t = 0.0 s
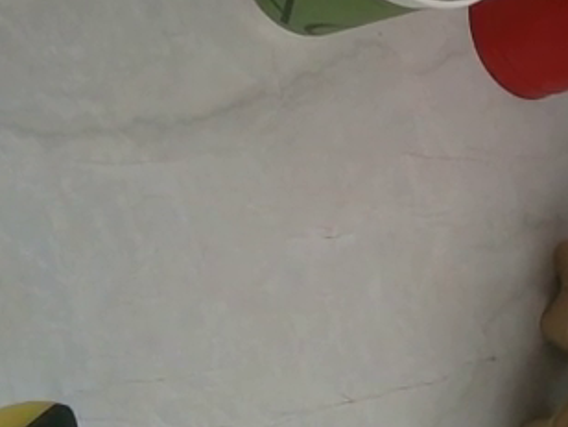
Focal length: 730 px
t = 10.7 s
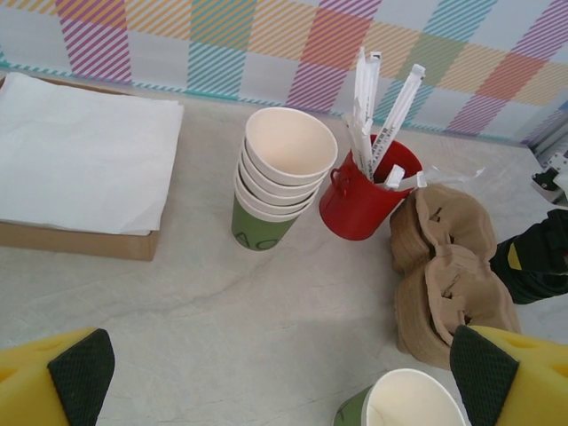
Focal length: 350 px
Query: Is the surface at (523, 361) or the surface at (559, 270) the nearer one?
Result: surface at (523, 361)
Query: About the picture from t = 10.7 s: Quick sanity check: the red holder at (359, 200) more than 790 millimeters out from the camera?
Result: no
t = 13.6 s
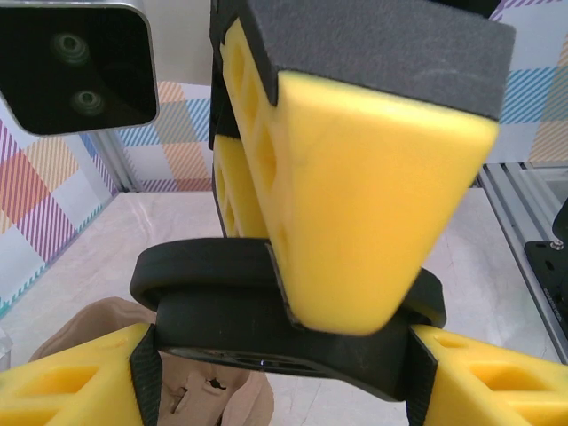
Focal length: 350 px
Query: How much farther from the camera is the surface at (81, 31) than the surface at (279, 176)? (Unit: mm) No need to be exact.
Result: 42
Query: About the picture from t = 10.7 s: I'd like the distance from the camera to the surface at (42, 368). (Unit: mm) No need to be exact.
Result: 68
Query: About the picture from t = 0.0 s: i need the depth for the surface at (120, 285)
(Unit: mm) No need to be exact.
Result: 309
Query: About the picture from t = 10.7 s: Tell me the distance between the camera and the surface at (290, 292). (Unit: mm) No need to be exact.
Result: 423
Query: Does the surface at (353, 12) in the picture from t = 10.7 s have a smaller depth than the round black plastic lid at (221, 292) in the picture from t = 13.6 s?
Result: no
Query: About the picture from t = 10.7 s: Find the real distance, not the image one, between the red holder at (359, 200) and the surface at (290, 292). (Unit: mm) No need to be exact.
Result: 140
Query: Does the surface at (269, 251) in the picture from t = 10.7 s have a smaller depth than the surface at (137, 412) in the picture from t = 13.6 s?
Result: no
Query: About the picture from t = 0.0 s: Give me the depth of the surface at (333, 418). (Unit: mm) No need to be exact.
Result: 353
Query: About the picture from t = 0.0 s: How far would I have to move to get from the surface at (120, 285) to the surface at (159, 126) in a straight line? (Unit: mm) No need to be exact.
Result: 68
